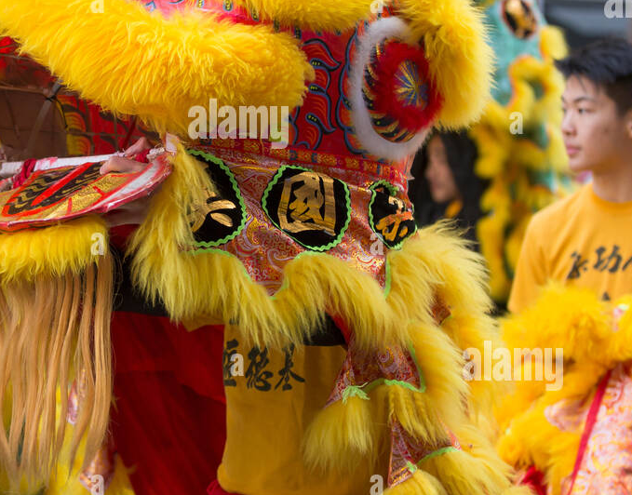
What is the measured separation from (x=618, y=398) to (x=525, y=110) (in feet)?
7.11

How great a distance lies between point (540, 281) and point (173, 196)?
6.05ft

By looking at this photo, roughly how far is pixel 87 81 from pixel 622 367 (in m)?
1.64

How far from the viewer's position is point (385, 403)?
2336 mm

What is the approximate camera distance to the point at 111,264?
2.19 m

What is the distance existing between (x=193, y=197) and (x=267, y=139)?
0.17 metres

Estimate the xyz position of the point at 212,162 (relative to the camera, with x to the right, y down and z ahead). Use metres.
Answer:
(-0.17, -0.14, 2.25)

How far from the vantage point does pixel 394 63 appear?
7.76 ft

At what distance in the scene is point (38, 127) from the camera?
2.41 meters

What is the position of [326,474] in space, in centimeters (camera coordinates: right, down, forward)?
(2, 39, 234)

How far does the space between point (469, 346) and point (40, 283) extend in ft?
2.79

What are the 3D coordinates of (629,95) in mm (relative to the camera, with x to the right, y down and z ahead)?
(855, -416, 3686)

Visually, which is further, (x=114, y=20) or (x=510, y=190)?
(x=510, y=190)

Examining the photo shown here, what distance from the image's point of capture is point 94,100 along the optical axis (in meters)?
2.13

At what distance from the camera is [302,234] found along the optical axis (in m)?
2.28

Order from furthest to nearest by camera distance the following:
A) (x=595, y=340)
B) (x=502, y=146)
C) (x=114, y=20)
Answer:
1. (x=502, y=146)
2. (x=595, y=340)
3. (x=114, y=20)

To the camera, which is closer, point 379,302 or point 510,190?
point 379,302

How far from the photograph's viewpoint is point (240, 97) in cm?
213

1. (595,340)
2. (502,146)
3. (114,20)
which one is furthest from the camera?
(502,146)

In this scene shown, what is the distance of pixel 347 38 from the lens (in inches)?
91.8

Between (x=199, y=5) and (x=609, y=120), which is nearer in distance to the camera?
(x=199, y=5)

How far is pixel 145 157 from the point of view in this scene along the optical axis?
7.32ft

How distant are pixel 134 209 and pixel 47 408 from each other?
0.35 metres
